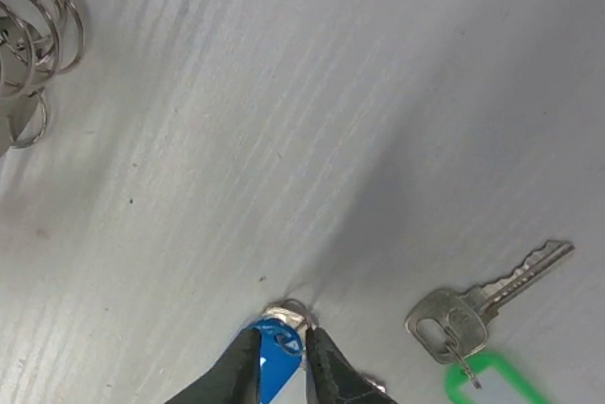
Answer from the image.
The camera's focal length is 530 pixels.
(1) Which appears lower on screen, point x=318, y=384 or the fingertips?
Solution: point x=318, y=384
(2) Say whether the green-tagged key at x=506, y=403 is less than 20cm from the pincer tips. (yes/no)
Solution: yes
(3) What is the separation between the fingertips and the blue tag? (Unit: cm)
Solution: 1.9cm
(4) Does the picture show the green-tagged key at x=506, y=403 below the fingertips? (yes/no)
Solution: yes
